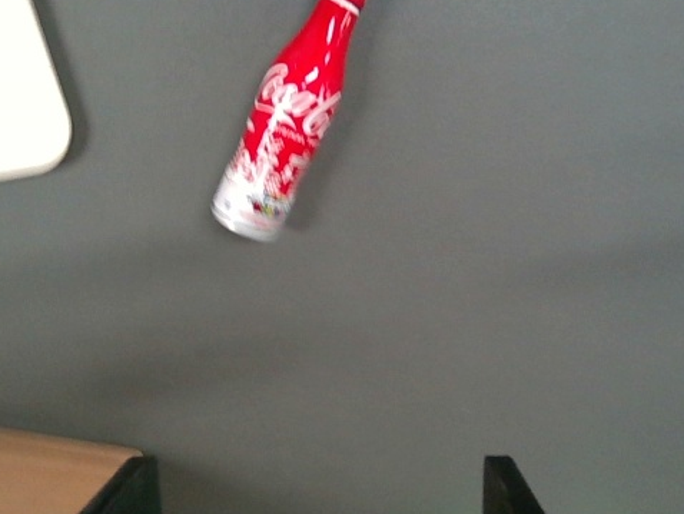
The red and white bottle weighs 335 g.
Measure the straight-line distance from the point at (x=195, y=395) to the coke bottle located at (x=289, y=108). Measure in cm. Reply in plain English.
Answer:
About 26.8 centimetres, straight-line.
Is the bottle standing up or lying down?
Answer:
Lying down
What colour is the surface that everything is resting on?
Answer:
The surface is grey.
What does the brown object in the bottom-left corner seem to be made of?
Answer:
Possibly wood or cardboard
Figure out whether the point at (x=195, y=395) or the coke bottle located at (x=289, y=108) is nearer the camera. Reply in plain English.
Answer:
The coke bottle located at (x=289, y=108), I think.
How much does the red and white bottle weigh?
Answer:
335 g
